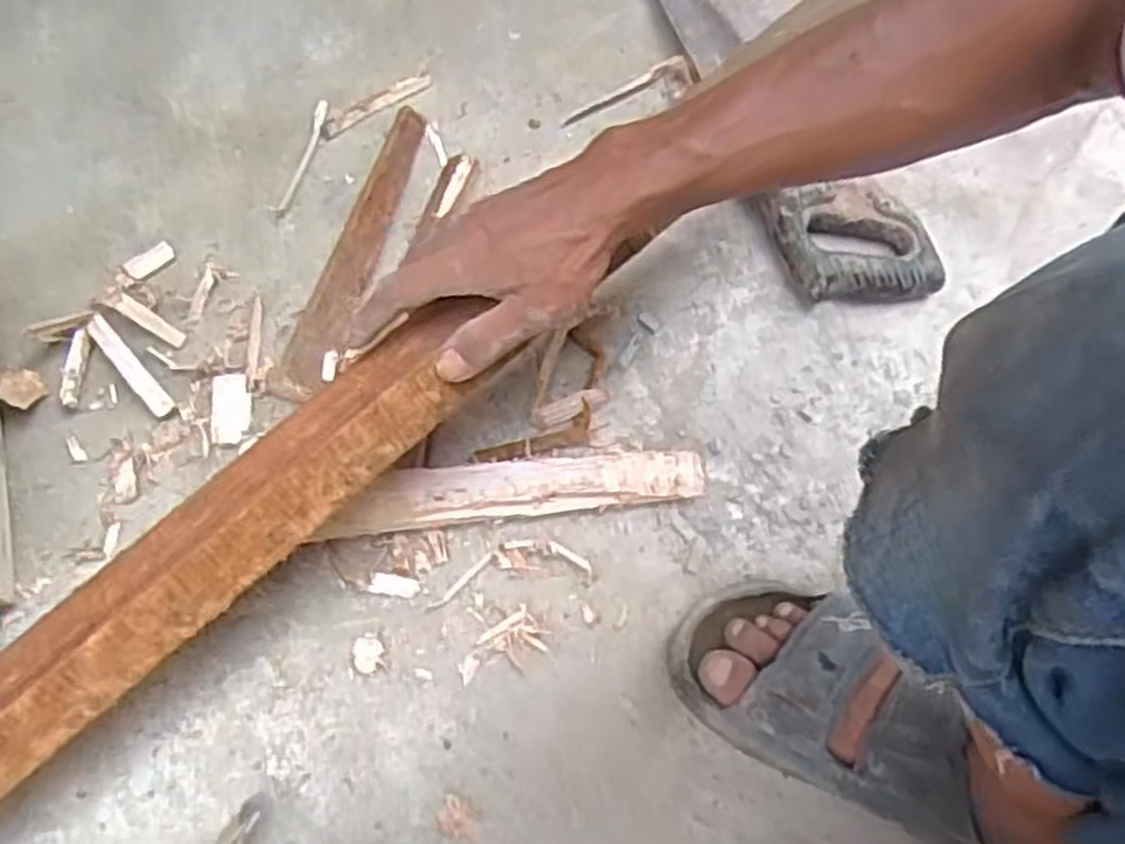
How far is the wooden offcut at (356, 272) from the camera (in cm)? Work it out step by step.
Edge pixels: (424, 117), (285, 399)
Physical size ≈ 23.5 cm
Apparent size = √((424 − 285)² + (399 − 117)²) = 314 px
Focal length ≈ 890 px
Distance from the camera = focal length × physical size ÷ apparent size = 890 × 23.5 ÷ 314 = 66.6 cm
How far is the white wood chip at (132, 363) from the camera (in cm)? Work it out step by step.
Edge pixels: (89, 318), (169, 415)
Physical size ≈ 8.6 cm
Apparent size = √((169 − 89)² + (415 − 318)²) = 126 px
Distance from the camera = focal length × physical size ÷ apparent size = 890 × 8.6 ÷ 126 = 60.7 cm
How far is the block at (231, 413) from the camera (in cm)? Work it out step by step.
Edge pixels: (231, 373), (231, 445)
Physical size ≈ 5.0 cm
Apparent size = 445 − 373 = 72 px
Distance from the camera = focal length × physical size ÷ apparent size = 890 × 5.0 ÷ 72 = 61.8 cm
